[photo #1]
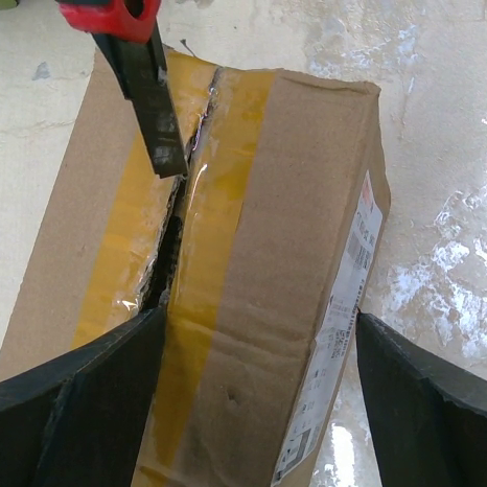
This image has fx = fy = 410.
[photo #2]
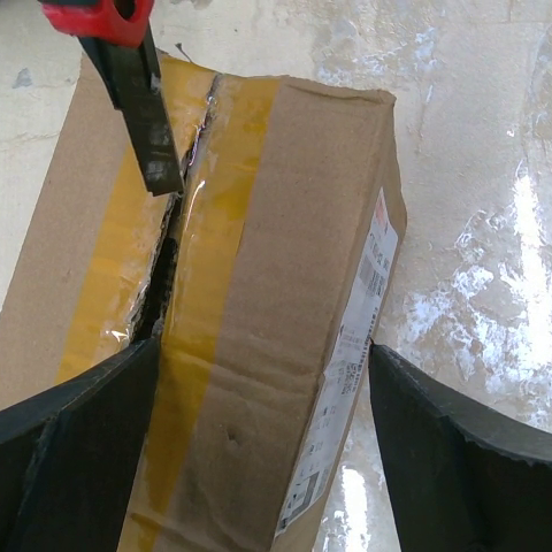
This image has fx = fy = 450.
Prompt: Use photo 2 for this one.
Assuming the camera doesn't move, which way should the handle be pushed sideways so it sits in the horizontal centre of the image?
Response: Right

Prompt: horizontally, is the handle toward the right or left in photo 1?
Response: Left

